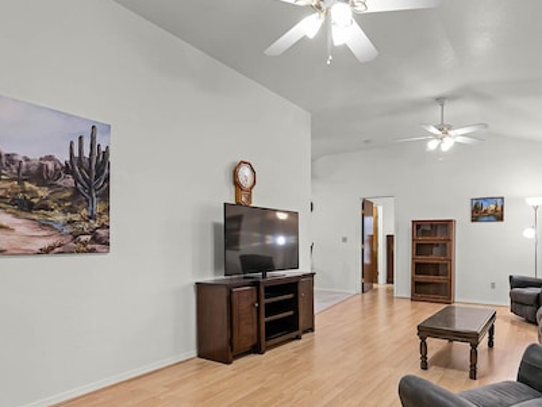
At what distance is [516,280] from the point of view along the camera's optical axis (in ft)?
16.7

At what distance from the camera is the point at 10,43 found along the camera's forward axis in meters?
2.72

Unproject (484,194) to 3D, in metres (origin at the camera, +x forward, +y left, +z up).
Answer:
(6.30, -3.74, 0.16)

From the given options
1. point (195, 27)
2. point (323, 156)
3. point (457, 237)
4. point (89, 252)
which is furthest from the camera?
point (323, 156)

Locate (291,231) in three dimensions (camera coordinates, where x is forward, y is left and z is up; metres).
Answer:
(4.52, -0.26, -0.35)

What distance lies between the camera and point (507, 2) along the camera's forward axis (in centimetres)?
246

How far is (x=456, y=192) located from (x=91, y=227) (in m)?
5.90

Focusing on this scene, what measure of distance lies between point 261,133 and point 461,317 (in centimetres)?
300

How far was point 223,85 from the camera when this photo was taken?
4.20 metres

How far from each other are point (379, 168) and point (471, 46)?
4.34 m

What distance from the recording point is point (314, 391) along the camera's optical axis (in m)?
2.73

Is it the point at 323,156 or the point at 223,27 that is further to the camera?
the point at 323,156

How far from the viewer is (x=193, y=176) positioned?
383 cm

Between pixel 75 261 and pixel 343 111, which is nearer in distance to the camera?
pixel 75 261

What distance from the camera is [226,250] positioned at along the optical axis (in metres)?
3.74

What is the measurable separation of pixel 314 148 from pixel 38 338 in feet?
18.8

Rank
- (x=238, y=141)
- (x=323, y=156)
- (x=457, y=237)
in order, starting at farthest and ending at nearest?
(x=323, y=156) → (x=457, y=237) → (x=238, y=141)

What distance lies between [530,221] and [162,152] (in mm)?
5794

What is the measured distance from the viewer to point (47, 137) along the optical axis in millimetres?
2826

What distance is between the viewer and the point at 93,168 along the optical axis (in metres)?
3.06

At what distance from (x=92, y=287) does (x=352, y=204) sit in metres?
5.62

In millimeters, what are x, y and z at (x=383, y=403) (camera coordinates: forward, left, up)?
(2464, -782, -1394)

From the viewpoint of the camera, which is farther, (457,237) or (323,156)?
(323,156)
